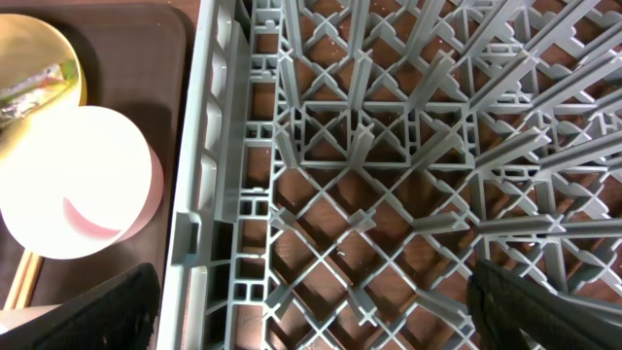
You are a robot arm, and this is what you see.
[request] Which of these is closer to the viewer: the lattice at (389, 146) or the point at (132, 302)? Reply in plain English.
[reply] The point at (132, 302) is the nearer one.
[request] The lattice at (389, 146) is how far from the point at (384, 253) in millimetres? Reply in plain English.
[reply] Around 93 millimeters, point to point.
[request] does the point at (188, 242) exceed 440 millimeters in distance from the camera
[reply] Nope.
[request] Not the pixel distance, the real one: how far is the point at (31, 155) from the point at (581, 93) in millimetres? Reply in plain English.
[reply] That's roughly 465 millimeters.
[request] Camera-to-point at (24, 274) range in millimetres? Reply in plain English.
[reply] About 269 millimeters from the camera.
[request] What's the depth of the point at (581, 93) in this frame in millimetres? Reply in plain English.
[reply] Depth: 271 millimeters.
